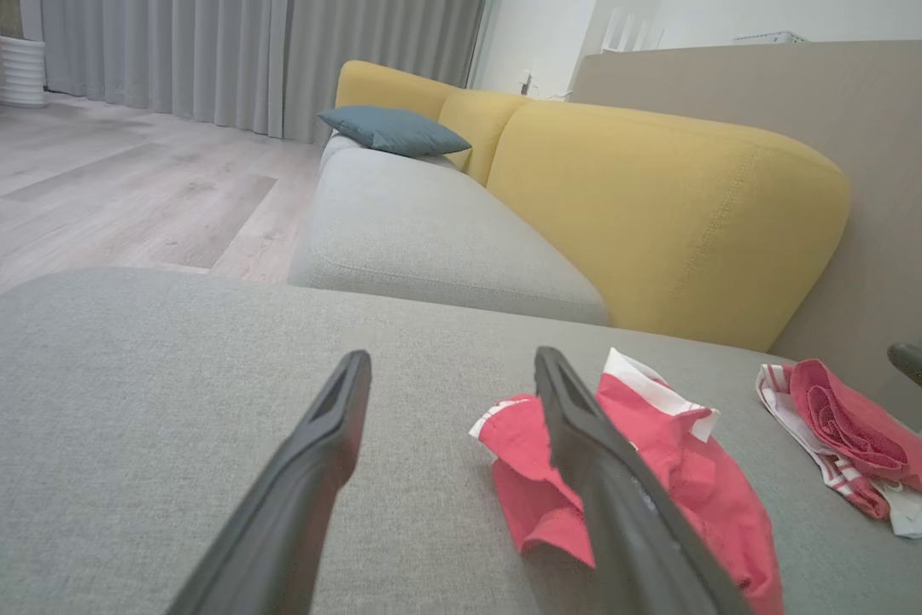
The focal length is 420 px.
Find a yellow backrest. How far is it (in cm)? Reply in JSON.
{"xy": [691, 207], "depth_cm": 68.2}
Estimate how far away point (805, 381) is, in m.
0.393
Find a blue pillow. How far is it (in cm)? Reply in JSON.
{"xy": [394, 131], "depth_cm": 162.1}
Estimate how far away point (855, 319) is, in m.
0.690
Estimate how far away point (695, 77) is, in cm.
109.7
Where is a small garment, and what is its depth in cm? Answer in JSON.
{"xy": [664, 424], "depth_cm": 24.2}
